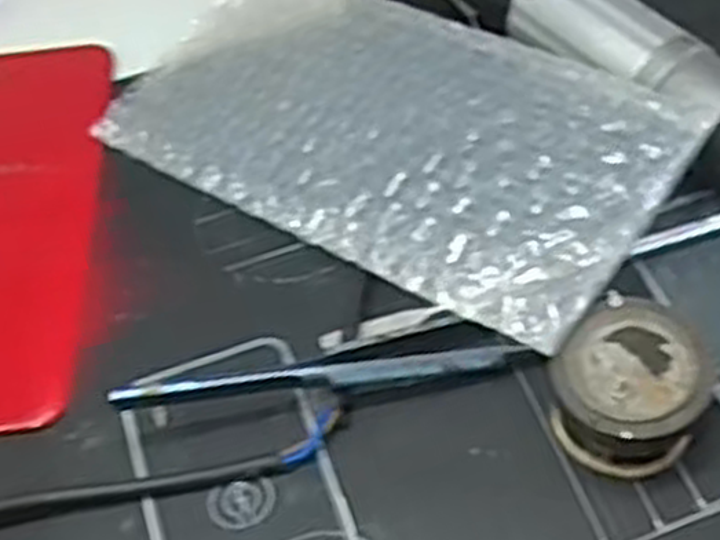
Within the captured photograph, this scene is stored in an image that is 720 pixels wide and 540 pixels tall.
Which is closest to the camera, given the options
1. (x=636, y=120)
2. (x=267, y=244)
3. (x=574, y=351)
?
(x=574, y=351)

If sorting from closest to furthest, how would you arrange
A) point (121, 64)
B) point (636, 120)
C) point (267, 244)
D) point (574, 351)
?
point (574, 351)
point (636, 120)
point (267, 244)
point (121, 64)

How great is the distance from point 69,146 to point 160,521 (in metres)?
0.14

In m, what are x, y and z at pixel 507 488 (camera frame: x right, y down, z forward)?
(0.037, 0.054, 0.272)

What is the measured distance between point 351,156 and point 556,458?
0.10 m

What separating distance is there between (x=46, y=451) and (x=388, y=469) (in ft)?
0.30

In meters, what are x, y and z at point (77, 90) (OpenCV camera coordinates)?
(-0.094, -0.060, 0.373)

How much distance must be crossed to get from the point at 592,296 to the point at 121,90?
18.0cm

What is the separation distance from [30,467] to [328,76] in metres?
0.14

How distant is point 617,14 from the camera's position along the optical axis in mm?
321

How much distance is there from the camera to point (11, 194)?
1.138 ft

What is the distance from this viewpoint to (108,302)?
1.051 ft

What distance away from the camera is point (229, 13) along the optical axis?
0.37m

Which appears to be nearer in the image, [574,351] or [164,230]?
[574,351]

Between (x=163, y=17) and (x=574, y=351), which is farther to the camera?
(x=163, y=17)

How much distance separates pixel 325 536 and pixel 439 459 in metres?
0.03

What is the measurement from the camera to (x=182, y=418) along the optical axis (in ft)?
0.96

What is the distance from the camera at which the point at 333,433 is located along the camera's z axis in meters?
0.28

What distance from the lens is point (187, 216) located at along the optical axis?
33.3 cm

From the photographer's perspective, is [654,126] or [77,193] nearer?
[654,126]

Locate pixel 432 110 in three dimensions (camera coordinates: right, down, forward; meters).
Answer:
(0.021, -0.045, 0.313)

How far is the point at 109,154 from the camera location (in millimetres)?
352

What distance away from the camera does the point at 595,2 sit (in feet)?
1.07
